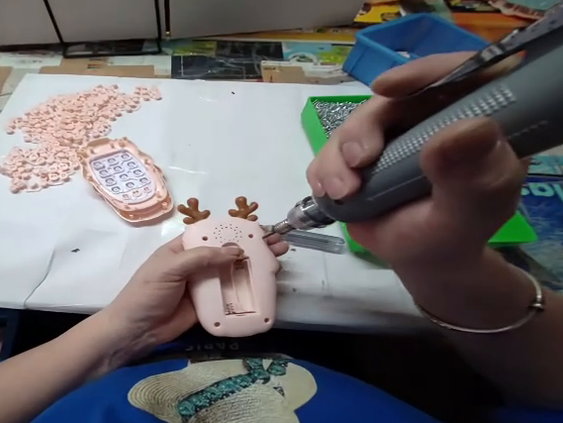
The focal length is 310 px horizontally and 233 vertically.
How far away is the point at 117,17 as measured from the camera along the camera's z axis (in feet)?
1.342

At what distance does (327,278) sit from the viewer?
31.2 cm

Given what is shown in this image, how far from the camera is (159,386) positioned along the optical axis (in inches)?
7.16

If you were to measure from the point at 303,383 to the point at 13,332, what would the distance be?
1.208 feet

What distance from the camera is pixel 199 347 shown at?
272mm

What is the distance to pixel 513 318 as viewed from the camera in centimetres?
21.4

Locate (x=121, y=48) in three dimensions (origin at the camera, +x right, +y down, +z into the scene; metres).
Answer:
(-0.236, -0.327, 0.436)

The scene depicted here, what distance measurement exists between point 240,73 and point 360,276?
1.274ft

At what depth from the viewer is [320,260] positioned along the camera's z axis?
12.57 inches

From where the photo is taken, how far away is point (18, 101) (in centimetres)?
33.0

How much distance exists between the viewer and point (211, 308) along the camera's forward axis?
21.4 cm

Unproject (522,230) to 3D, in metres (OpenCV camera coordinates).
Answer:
(0.197, 0.024, 0.356)

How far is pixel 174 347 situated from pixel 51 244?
0.174 meters

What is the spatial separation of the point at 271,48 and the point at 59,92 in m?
0.327

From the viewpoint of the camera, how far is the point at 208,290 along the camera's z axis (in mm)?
217

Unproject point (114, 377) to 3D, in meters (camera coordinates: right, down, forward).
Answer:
(-0.111, 0.152, 0.184)
